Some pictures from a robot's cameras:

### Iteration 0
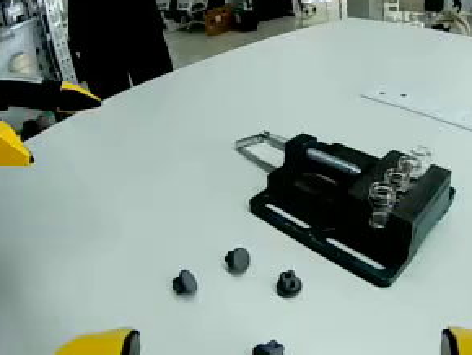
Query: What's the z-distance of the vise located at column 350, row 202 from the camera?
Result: The depth of the vise located at column 350, row 202 is 25.2 cm.

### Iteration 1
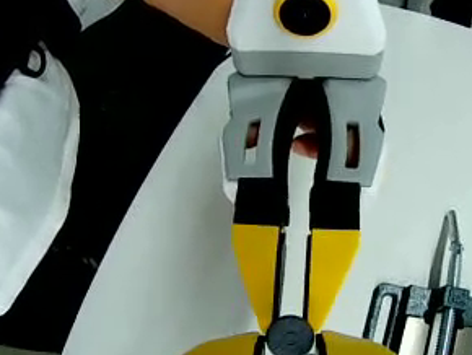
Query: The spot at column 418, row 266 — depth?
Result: The estimated depth of the spot at column 418, row 266 from the camera is 30.5 cm.
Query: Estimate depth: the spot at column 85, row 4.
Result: The spot at column 85, row 4 sits 93.3 cm from the camera.
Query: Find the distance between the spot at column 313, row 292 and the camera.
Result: Seen from the camera, the spot at column 313, row 292 lies at a depth of 13.2 cm.
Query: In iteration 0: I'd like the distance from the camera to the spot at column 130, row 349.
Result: Judging by eye, the spot at column 130, row 349 is 12.8 cm from the camera.

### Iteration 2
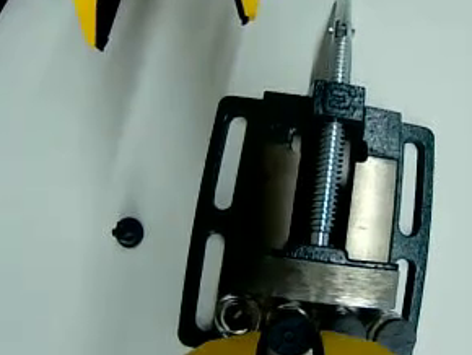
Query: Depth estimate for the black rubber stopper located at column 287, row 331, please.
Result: The black rubber stopper located at column 287, row 331 has a depth from the camera of 11.4 cm.
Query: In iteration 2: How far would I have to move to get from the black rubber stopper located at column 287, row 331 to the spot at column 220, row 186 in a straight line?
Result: In the real scene, the black rubber stopper located at column 287, row 331 and the spot at column 220, row 186 are separated by 10.7 cm, point to point.
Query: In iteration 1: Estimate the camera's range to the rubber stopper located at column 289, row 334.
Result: The z-distance from the camera to the rubber stopper located at column 289, row 334 is 11.9 cm.
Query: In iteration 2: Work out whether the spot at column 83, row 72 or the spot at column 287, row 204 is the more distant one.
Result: Depth comparison of the spot at column 83, row 72 and the spot at column 287, row 204: the farther is the spot at column 83, row 72.
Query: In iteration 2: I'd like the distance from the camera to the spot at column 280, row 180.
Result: The spot at column 280, row 180 lies at roughly 17.7 cm from the camera.
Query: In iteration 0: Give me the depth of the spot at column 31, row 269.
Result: The scene depth at the spot at column 31, row 269 is 30.4 cm.
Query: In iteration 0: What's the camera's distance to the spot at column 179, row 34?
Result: In camera coordinates, the spot at column 179, row 34 has a depth of 488.3 cm.
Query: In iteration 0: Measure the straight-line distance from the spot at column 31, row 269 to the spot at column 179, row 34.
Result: As the crow flies, the spot at column 31, row 269 to the spot at column 179, row 34 is 514.4 cm.
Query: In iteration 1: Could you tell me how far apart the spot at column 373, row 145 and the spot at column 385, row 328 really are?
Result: Measured in 3D, the distance from the spot at column 373, row 145 to the spot at column 385, row 328 is 21.8 cm.
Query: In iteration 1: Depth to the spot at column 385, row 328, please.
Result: The depth of the spot at column 385, row 328 is 28.0 cm.
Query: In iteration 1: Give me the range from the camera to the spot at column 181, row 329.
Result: Seen from the camera, the spot at column 181, row 329 lies at a depth of 31.3 cm.
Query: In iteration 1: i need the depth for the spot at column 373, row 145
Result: The z-distance from the camera to the spot at column 373, row 145 is 15.0 cm.
